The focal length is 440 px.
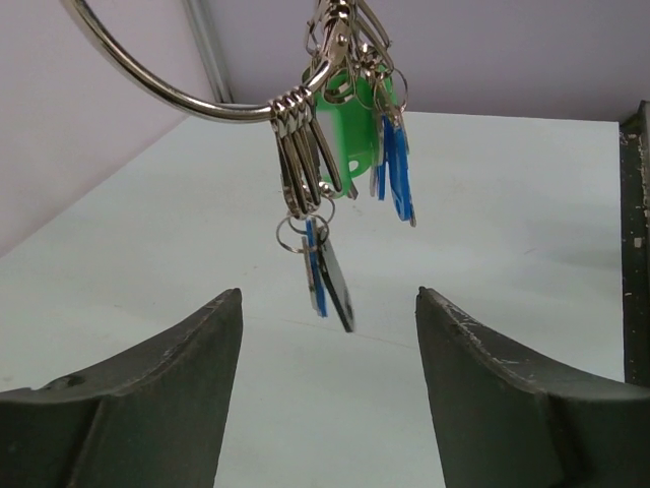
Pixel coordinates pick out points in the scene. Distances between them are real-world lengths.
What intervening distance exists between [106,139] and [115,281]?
0.992 ft

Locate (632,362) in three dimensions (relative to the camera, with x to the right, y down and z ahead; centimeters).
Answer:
(24.2, 9.3, 33.6)

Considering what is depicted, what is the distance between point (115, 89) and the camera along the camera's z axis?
69.4 centimetres

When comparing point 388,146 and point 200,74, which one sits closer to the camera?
point 388,146

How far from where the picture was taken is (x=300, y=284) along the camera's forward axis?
446mm

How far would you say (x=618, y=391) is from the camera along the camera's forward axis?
0.060 metres

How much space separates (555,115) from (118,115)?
68.4 cm

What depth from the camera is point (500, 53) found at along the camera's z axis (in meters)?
0.633

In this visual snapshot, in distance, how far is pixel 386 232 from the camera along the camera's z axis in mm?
484

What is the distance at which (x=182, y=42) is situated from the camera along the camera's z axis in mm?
798

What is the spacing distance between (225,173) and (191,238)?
0.146 metres

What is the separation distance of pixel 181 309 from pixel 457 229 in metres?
0.302

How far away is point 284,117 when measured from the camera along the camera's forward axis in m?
0.128

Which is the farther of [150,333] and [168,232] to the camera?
[168,232]

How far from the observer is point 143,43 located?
72.5cm

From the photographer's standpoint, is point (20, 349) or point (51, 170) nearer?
point (20, 349)

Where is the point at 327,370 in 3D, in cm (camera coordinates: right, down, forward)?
(0.2, 10.6, 36.5)
